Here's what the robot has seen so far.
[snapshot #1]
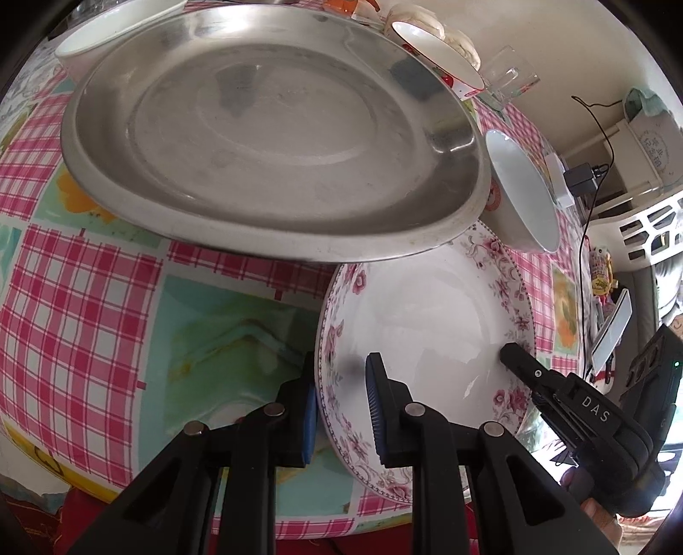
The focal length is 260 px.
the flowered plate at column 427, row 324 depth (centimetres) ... 15.1
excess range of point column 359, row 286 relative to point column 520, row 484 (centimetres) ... 8.3
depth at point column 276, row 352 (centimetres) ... 12.1
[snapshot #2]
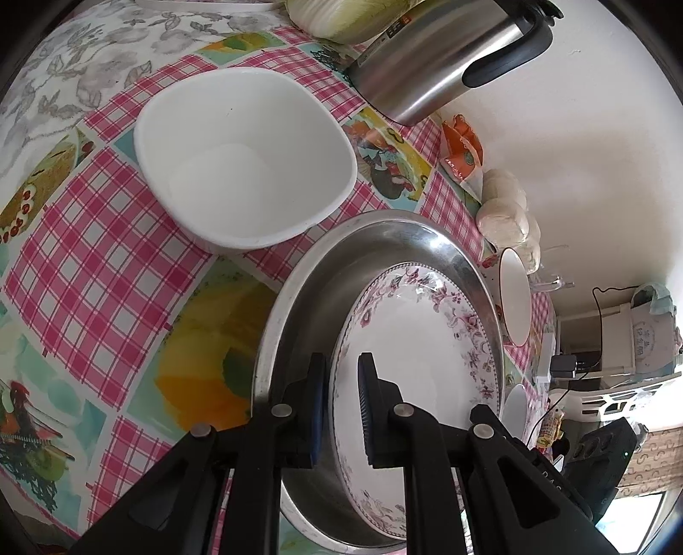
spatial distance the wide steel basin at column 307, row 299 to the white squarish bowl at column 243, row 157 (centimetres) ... 12.2
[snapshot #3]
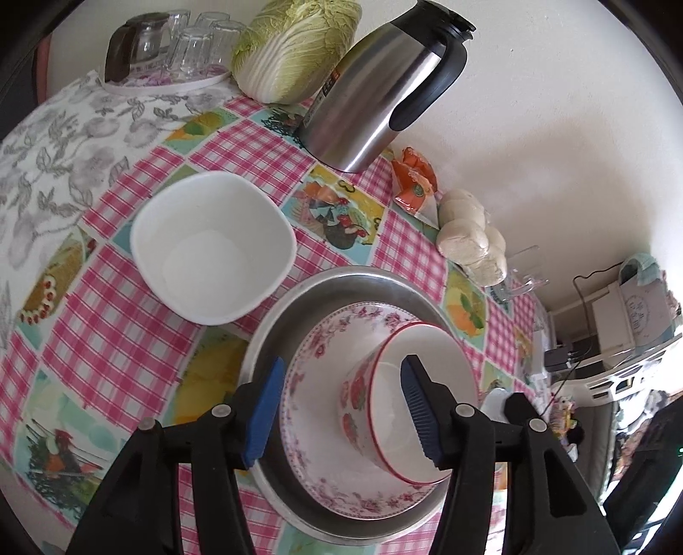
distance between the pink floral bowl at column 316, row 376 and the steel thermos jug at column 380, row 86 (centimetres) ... 31.0
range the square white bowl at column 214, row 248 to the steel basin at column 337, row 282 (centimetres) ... 11.6
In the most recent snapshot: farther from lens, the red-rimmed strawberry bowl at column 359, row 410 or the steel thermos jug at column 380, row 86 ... steel thermos jug
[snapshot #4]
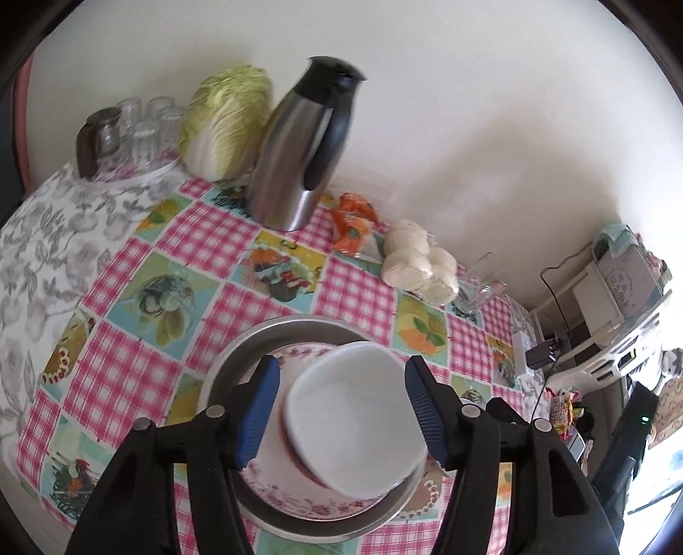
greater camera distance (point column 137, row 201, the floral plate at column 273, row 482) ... point column 137, row 201
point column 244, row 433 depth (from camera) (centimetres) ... 6.9
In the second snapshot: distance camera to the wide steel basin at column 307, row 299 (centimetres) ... 11.6
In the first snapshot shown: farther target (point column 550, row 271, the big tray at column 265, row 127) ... point column 550, row 271
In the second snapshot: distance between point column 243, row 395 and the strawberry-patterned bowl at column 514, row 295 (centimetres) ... 31.4
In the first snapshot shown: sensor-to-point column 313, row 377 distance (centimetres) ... 9.6
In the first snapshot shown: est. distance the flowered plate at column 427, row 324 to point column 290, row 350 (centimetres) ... 8.2
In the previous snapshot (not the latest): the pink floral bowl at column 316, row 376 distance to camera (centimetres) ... 19.1
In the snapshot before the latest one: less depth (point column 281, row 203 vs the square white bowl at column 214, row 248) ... square white bowl at column 214, row 248
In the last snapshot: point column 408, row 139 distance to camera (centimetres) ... 44.2
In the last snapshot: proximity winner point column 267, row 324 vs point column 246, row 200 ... point column 267, row 324
